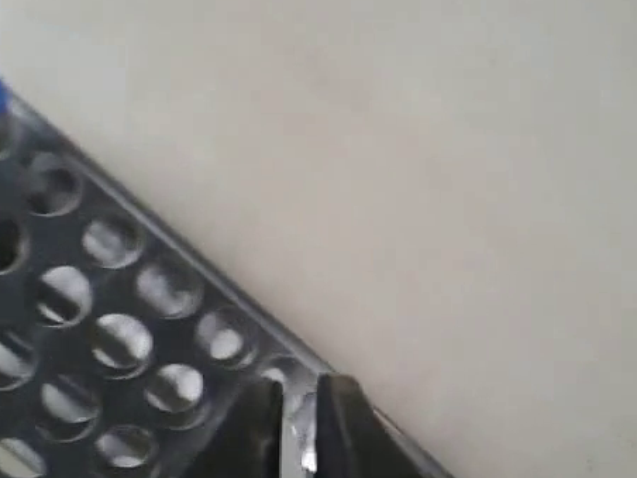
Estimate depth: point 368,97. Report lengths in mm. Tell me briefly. In this image, the depth of point 368,97 is roughly 347 mm.
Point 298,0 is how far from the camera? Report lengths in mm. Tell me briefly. The distance from the camera to point 298,0 is 343 mm.
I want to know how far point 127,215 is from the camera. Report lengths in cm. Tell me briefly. Point 127,215 has a depth from the camera of 23.0 cm.
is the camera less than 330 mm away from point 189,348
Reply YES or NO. YES.
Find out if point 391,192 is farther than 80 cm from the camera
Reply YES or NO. NO.
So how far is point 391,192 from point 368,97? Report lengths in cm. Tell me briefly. The actual distance between point 391,192 and point 368,97 is close to 4.8 cm.
